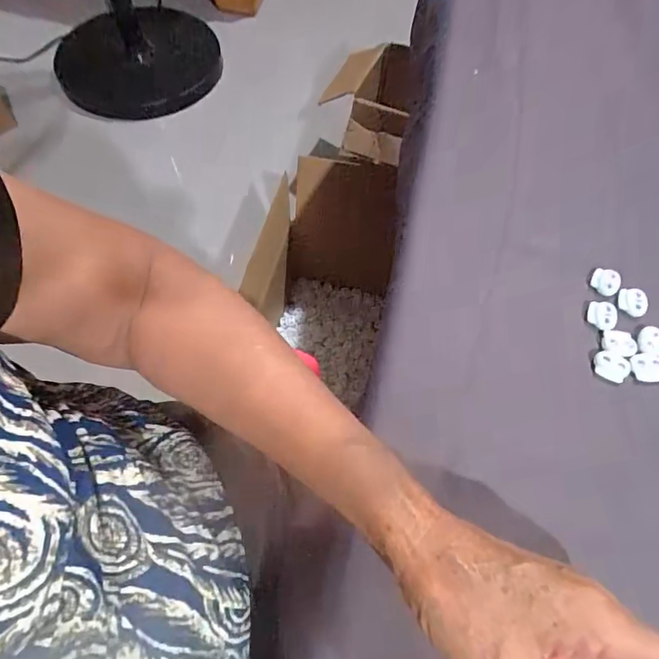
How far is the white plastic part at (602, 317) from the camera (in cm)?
33.3
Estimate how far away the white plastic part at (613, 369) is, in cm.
31.6
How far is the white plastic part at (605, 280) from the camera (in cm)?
34.5
